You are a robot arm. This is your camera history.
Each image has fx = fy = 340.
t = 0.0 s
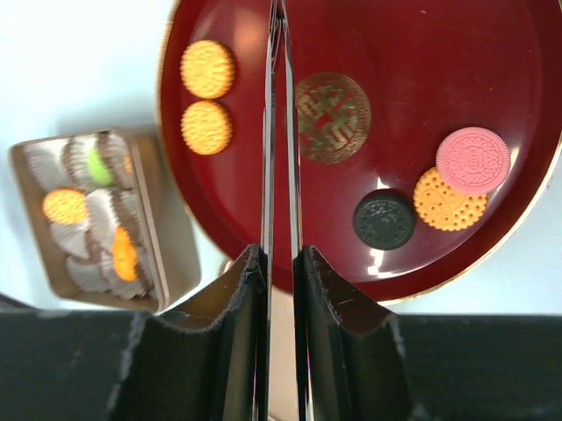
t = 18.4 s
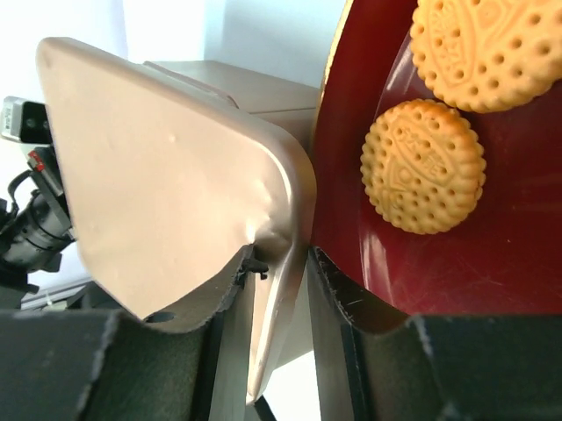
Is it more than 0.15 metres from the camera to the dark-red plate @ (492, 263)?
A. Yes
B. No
B.

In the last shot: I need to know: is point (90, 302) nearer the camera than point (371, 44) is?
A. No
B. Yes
A.

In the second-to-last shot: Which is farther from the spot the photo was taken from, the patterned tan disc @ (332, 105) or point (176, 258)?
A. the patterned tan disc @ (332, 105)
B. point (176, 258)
B.

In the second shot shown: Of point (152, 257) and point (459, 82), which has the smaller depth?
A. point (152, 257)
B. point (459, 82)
B.

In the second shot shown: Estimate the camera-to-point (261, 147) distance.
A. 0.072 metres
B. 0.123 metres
B.

